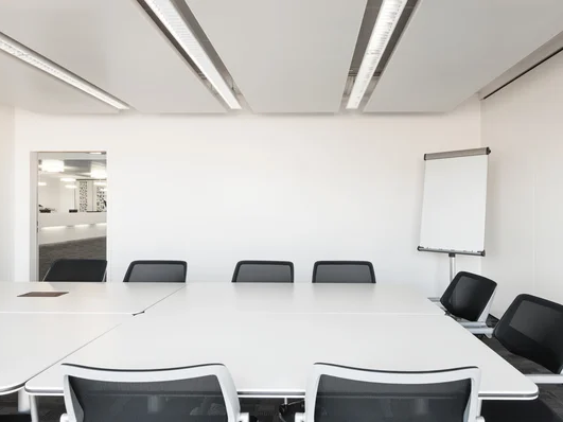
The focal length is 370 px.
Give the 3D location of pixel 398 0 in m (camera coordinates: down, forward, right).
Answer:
(-1.40, 2.45, 0.78)

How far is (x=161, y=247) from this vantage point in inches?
216

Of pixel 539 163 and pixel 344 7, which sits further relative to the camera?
pixel 539 163

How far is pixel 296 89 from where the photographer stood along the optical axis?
409 cm

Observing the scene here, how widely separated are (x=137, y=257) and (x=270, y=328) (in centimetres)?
404

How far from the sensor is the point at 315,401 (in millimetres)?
1220

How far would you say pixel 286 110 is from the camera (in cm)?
496

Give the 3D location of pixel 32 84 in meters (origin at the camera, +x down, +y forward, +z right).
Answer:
(-1.38, 4.06, -2.72)

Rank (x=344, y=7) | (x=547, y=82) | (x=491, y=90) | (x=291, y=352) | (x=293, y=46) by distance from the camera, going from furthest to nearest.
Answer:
(x=491, y=90) > (x=547, y=82) > (x=293, y=46) > (x=344, y=7) > (x=291, y=352)

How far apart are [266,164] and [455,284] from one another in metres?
3.19

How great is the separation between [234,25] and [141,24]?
67 centimetres

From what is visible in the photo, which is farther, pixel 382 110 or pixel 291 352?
pixel 382 110

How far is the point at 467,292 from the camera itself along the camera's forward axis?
9.29ft

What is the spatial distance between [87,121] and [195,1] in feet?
13.2

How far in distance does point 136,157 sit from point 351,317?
14.5 ft

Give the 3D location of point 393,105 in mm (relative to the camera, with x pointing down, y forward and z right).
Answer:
(-1351, 4696, 1440)

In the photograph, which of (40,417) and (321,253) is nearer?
(40,417)

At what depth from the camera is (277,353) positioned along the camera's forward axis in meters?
1.65

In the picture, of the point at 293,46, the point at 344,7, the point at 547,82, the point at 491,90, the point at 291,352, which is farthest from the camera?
the point at 491,90

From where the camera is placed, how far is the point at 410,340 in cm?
182

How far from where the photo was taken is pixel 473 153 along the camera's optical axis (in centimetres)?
449

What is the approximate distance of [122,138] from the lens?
556 cm

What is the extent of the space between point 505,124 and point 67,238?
35.6 ft
